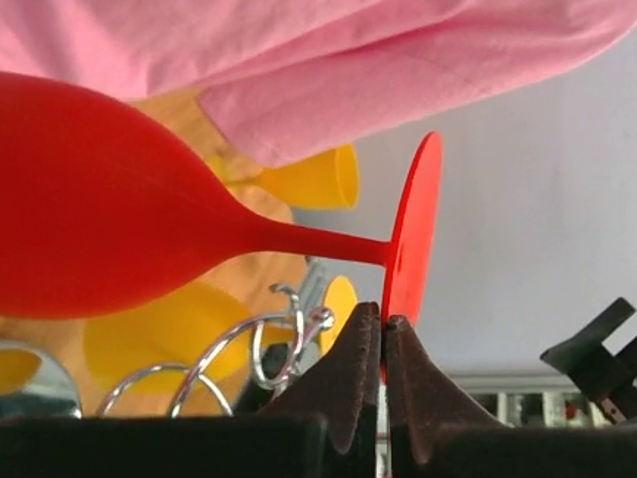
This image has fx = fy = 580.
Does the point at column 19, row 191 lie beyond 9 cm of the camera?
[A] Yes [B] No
[A] Yes
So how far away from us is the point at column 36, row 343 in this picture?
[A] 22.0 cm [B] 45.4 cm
[B] 45.4 cm
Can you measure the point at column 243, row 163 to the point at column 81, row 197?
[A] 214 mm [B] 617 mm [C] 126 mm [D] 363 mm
[B] 617 mm
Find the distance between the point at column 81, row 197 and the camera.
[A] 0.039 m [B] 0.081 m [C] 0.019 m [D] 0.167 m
[D] 0.167 m
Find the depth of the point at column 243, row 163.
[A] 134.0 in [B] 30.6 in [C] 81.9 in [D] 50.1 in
[B] 30.6 in
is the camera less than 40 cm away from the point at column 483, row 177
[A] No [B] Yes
[A] No
